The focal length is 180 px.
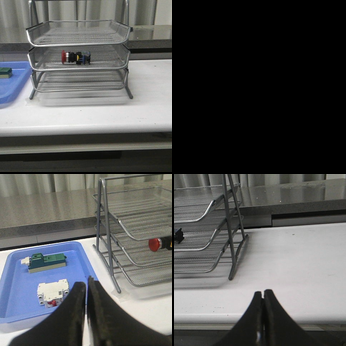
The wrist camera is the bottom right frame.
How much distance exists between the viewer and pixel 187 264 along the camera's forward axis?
52.4cm

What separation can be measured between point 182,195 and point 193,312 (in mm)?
486

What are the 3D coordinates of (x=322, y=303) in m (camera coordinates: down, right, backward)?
(0.085, 0.122, -0.345)

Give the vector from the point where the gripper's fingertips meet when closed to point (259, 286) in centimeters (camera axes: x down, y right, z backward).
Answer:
(3.2, -0.5, -29.1)

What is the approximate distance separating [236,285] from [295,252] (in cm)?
21.0

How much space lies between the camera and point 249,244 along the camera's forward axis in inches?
24.06

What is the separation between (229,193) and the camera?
48.1cm

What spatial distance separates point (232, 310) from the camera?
1.164ft

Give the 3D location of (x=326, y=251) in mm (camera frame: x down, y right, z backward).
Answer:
(-25, 196, -517)

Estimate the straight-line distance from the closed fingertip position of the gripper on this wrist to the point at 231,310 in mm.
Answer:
256

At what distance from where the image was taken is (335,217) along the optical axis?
0.683 meters

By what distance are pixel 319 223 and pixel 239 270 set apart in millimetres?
411

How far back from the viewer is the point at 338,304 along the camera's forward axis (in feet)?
1.117

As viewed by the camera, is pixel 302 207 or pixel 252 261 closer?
pixel 252 261

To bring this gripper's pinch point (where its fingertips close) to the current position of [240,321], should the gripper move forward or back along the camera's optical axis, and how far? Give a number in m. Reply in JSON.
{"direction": "back", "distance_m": 0.038}

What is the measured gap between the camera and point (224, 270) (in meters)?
0.482

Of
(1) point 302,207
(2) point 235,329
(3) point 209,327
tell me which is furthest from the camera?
(1) point 302,207

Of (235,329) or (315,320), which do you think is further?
(315,320)

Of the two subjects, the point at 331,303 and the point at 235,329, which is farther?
the point at 331,303

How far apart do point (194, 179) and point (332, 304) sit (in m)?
1.355

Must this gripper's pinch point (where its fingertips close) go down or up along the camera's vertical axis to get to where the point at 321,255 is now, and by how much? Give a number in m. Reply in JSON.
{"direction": "up", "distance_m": 0.042}

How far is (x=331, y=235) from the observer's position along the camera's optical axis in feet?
1.993

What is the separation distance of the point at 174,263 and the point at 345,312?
0.471 m

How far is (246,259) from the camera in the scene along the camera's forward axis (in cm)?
52.3

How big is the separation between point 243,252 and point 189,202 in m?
0.234

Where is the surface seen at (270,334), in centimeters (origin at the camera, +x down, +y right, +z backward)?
(3.0, 0.4, -7.2)

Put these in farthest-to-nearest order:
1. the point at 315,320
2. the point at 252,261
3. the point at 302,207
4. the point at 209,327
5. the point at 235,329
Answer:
the point at 302,207
the point at 252,261
the point at 209,327
the point at 315,320
the point at 235,329
